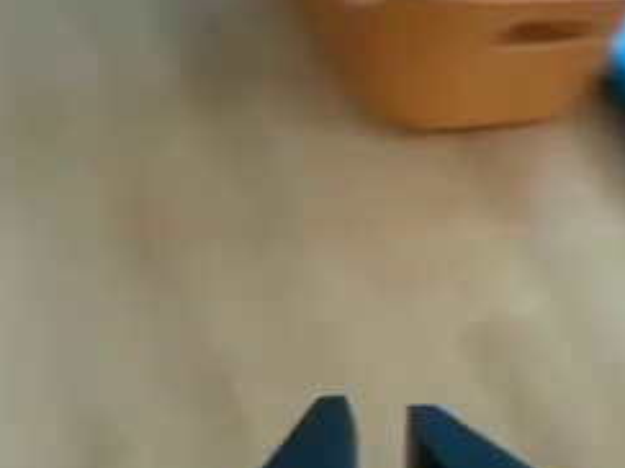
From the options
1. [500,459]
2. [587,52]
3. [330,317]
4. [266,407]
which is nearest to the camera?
[500,459]

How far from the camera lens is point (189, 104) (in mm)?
383

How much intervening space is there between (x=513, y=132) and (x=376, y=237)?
113 millimetres

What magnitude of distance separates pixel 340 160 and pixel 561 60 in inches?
4.35

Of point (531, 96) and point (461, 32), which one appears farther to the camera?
point (531, 96)

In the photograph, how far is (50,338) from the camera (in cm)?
28.2

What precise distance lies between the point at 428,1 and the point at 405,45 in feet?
0.083

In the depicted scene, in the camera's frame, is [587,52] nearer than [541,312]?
No

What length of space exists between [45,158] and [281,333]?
0.408 ft

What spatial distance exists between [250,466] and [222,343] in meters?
0.049

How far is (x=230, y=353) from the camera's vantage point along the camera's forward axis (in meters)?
0.291

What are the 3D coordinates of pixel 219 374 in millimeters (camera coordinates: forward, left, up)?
(285, 32, -48)

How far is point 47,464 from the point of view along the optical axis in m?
0.249

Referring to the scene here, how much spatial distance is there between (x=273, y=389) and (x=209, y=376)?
0.88 inches

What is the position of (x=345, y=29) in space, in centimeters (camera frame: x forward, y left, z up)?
(39.2, -1.6, 9.4)

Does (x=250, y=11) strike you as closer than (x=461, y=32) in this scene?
No

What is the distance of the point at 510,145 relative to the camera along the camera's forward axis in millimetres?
408

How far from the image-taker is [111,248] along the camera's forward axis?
315 millimetres

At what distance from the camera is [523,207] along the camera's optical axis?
37.8 centimetres

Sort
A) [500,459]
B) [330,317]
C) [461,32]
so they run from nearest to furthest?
[500,459] < [330,317] < [461,32]

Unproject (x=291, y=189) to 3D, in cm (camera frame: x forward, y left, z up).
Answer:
(35.7, 0.9, 1.9)

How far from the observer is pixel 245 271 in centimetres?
31.9

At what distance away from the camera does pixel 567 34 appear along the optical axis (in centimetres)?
37.3
